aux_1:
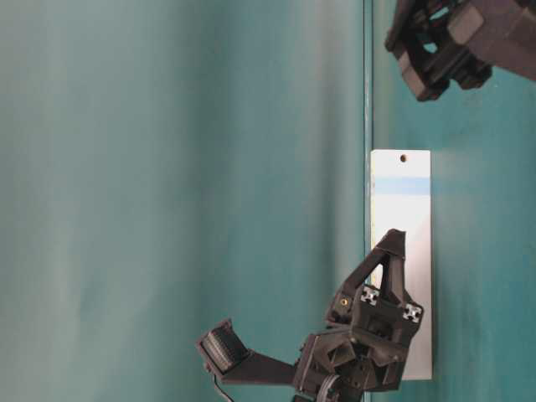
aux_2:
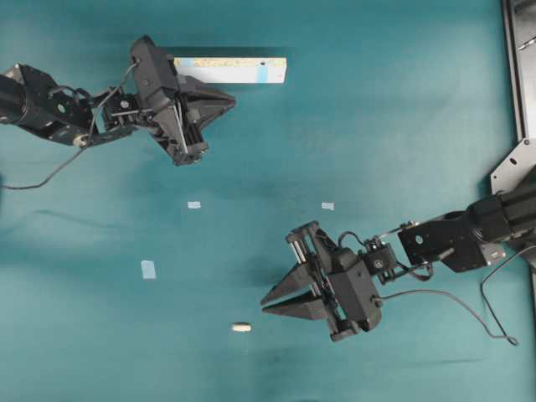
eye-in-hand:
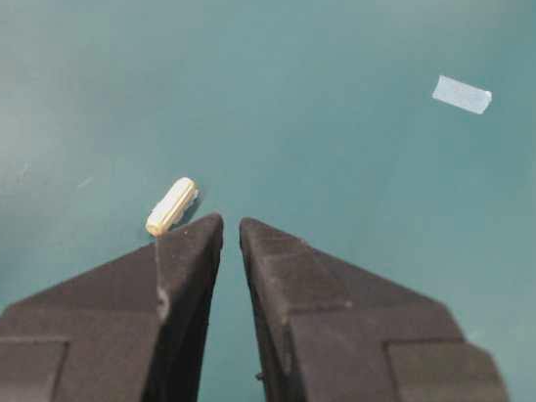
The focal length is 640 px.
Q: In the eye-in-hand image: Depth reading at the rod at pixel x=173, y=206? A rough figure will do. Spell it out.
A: Twenty-three centimetres.
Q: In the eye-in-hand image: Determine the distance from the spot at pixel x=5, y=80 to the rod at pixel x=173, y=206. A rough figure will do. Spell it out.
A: Nine centimetres.
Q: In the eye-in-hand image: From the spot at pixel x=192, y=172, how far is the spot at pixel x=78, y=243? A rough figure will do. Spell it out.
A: Five centimetres.
